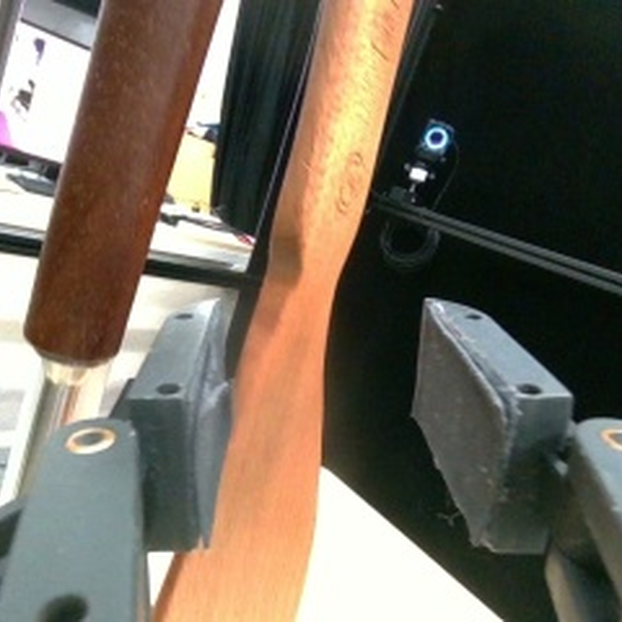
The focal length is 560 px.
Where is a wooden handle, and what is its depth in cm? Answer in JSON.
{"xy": [154, 32], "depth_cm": 8.3}
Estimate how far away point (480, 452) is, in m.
0.081
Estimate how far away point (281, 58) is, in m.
1.897
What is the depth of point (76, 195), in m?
0.089
